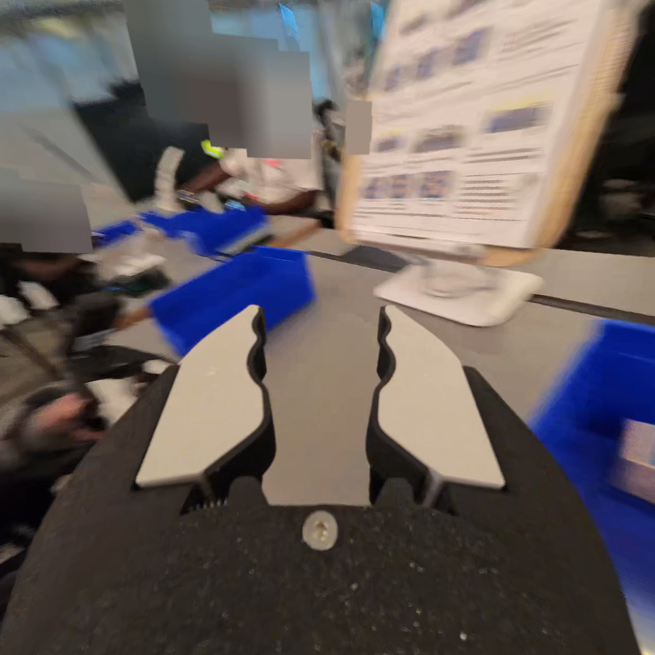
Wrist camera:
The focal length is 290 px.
Work out how far the poster board at pixel (465, 114) is from the camera's viewpoint. 34.3 centimetres.
Which sits in front relative to the camera, the spot at pixel (82, 44) or the blue bin at pixel (607, 395)? The blue bin at pixel (607, 395).
between the table at pixel (323, 395) and the spot at pixel (265, 245) which is further from camera The spot at pixel (265, 245).
Find the distance between the spot at pixel (279, 425) and the camera. 36.9 centimetres.
Tell which is farther away: the spot at pixel (332, 345) or the spot at pixel (418, 206). The spot at pixel (332, 345).
Figure out whether the spot at pixel (60, 397) or the spot at pixel (195, 495) is nearer the camera. The spot at pixel (195, 495).
Measure the table at pixel (323, 395) to the poster board at pixel (465, 114), straight line. 38.3 centimetres.
